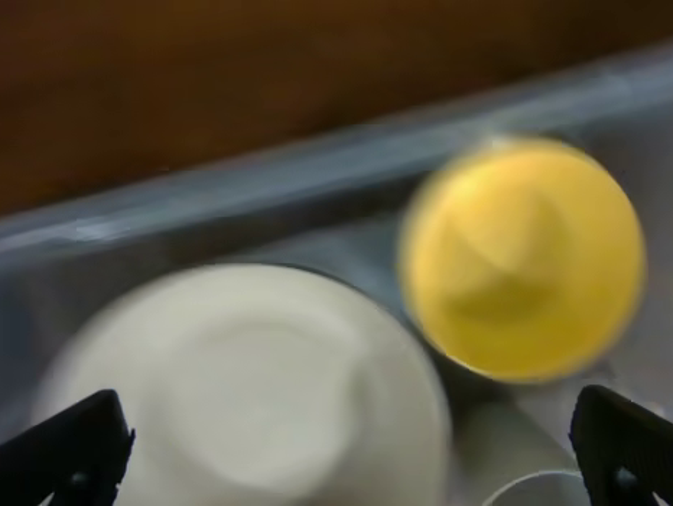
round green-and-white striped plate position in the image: Not in frame.
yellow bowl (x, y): (524, 258)
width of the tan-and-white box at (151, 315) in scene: Not visible.
